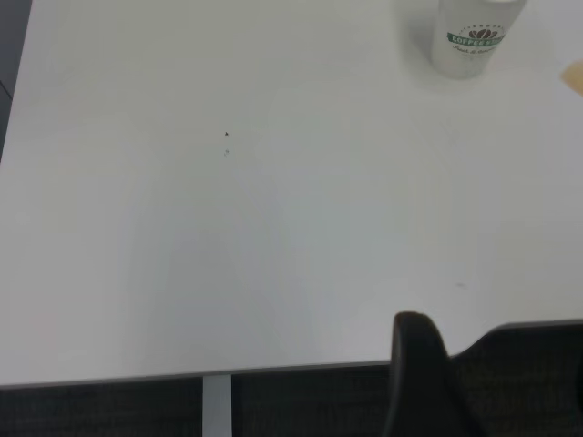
**Question:** For my depth test, please say which of the surface at (x=397, y=114) and the surface at (x=319, y=359) is the farther object.
**Answer:** The surface at (x=397, y=114).

**Question:** For my depth test, please say which of the surface at (x=371, y=26) and the surface at (x=176, y=401) is the farther object.
**Answer:** The surface at (x=176, y=401).

**Question:** What's the camera's distance to the surface at (x=74, y=167)? Use centimeters.
**Answer:** 52.9cm.

**Question:** Give me the range from the camera to the surface at (x=136, y=162). Use centimeters.
**Answer:** 53.2cm.

**Question:** In this picture, how far from the camera is the surface at (x=82, y=188)? Use centimeters.
**Answer:** 52.0cm.

